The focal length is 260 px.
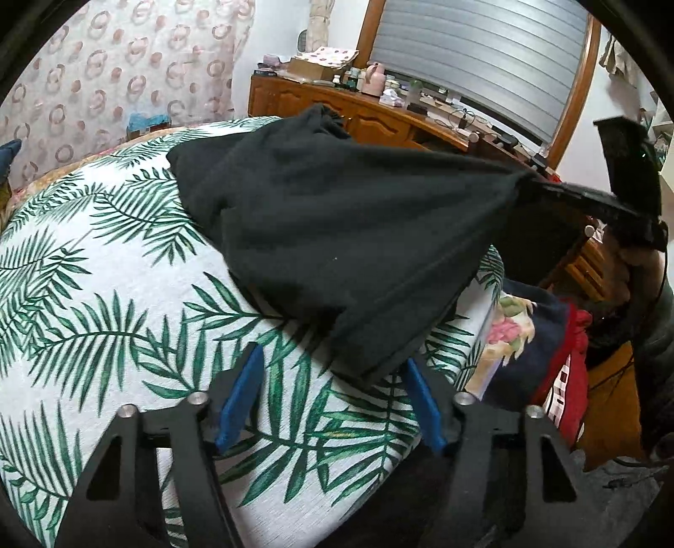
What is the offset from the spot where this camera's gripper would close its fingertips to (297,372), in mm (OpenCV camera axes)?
(-17, 11, 1)

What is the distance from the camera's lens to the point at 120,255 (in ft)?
0.498

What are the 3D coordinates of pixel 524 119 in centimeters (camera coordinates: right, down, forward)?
(110.7, -94.5, 94.5)

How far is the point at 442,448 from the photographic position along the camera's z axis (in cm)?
6.1

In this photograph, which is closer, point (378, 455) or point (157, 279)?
point (378, 455)

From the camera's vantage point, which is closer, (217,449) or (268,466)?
(217,449)

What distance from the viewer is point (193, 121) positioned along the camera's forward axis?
1.561 meters

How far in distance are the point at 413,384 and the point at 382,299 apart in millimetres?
39

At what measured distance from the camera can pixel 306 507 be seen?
85mm

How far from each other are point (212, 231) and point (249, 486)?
16.8cm

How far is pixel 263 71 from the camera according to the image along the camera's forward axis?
5.085ft

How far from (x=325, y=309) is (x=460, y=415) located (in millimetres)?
77

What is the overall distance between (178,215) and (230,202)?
63 millimetres

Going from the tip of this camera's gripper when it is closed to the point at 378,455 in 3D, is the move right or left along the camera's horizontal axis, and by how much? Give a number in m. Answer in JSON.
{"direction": "right", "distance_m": 0.025}

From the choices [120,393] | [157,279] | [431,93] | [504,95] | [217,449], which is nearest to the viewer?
[217,449]

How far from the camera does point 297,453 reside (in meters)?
0.103

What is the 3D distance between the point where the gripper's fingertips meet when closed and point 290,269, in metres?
0.048

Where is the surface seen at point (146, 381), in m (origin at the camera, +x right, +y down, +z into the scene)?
(-0.095, 0.050, 0.104)

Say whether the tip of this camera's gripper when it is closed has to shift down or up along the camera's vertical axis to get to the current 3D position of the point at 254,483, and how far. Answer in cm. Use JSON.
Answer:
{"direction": "down", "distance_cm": 5.4}

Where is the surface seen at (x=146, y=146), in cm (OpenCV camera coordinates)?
(-28.4, -21.4, 28.5)

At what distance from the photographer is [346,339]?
4.42 inches

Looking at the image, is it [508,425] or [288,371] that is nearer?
[508,425]

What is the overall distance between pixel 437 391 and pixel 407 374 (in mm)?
23

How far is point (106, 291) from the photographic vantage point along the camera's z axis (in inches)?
5.09

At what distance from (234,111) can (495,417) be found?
8.106 ft

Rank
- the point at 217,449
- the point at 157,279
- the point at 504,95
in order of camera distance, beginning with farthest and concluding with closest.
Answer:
the point at 504,95 → the point at 157,279 → the point at 217,449

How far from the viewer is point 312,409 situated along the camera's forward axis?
12.0 cm
